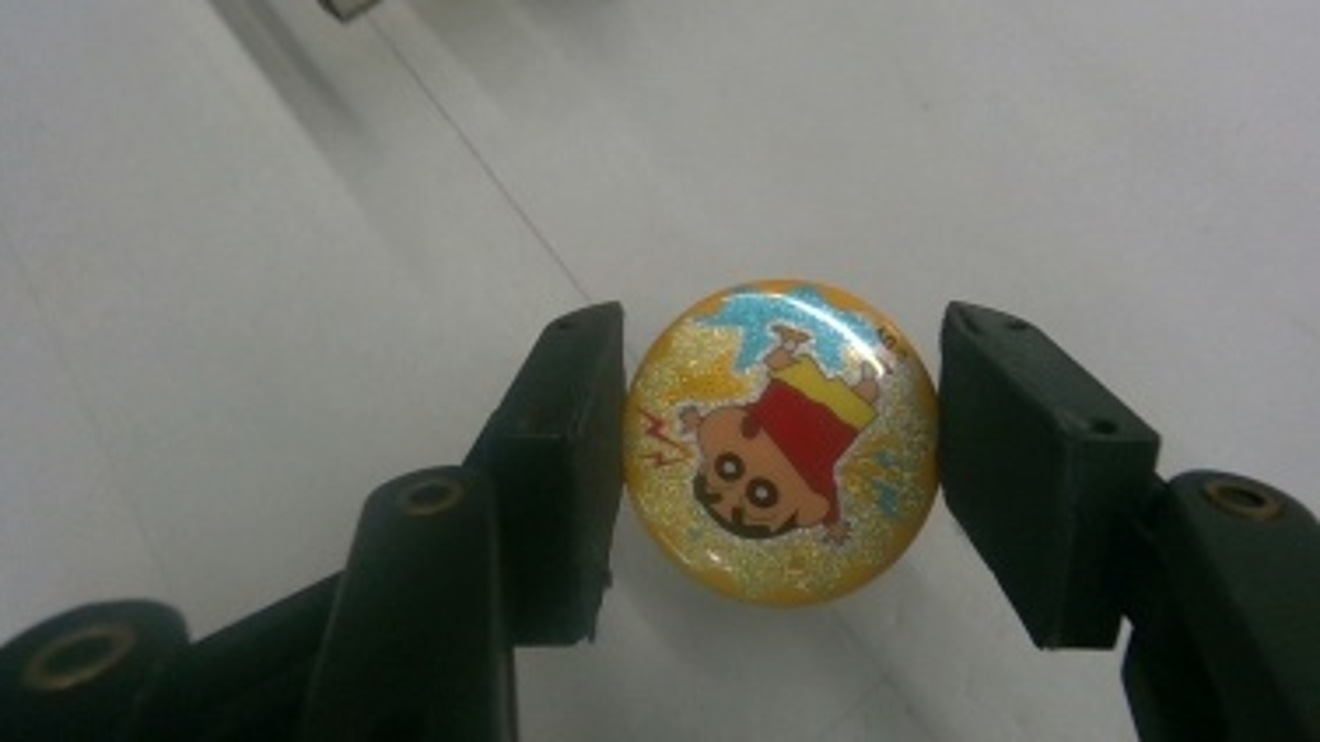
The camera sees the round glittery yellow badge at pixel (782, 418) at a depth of 3.3 in.
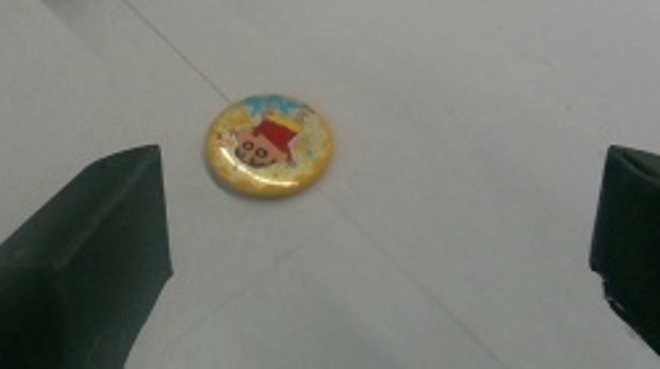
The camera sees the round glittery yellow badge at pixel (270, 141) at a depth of 7.8 in.
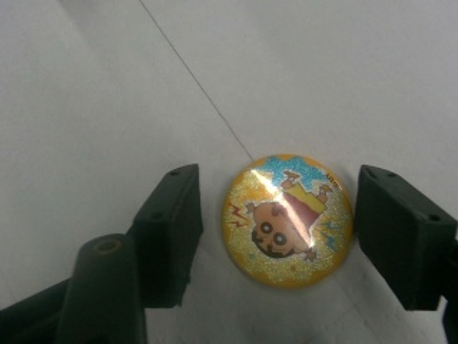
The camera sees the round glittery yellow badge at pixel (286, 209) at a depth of 4.0 in.
